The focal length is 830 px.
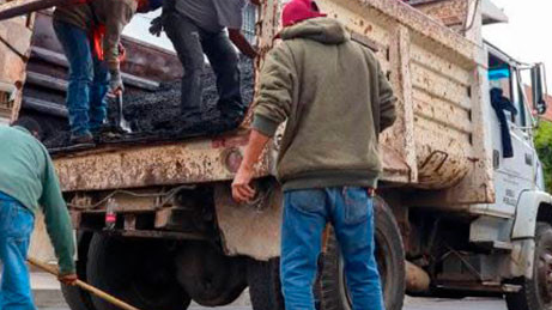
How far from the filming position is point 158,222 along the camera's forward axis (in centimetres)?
503

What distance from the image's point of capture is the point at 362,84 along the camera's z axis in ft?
12.7

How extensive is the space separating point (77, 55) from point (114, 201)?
1.31 m

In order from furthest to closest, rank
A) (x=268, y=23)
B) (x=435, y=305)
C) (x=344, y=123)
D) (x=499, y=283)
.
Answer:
(x=435, y=305), (x=499, y=283), (x=268, y=23), (x=344, y=123)

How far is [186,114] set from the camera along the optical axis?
18.9 feet

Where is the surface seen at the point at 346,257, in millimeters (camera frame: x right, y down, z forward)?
(319, 467, 3790)

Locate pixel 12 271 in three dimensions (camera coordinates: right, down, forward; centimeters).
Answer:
(-130, 57, 403)

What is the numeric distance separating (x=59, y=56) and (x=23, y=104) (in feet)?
1.80

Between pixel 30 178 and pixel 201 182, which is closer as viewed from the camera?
pixel 30 178

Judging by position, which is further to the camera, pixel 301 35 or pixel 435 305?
pixel 435 305

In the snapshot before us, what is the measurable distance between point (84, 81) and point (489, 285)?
3.82 meters

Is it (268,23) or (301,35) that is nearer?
(301,35)

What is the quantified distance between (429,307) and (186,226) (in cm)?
836

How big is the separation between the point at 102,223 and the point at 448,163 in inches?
103

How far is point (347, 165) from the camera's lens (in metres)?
3.67

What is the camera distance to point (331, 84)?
3.77 meters

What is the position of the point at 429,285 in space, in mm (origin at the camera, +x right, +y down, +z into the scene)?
(1308, 1116, 7193)

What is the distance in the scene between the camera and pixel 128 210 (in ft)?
17.2

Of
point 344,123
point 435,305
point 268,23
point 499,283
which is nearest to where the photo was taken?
point 344,123

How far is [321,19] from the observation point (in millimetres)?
3871

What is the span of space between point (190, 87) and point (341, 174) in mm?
2420

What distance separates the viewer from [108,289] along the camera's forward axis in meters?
6.23

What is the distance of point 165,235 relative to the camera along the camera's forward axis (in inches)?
204
